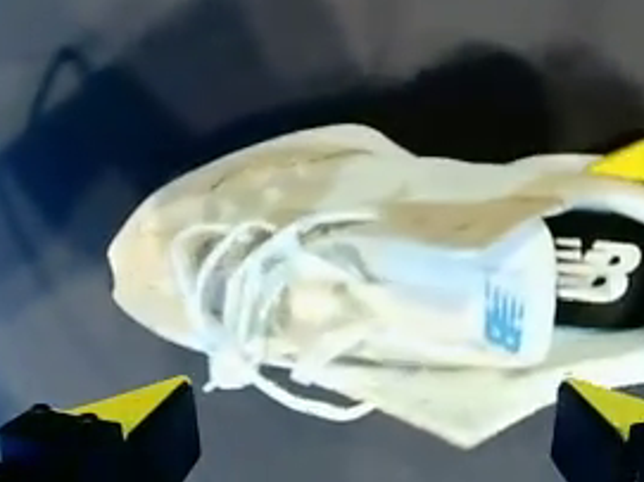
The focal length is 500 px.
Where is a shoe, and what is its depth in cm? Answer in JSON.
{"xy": [433, 290], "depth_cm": 16.8}
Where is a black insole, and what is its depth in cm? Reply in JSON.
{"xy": [611, 257], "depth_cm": 21.8}
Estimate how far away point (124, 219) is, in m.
0.276
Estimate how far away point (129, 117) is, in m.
0.266
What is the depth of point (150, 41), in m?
0.257
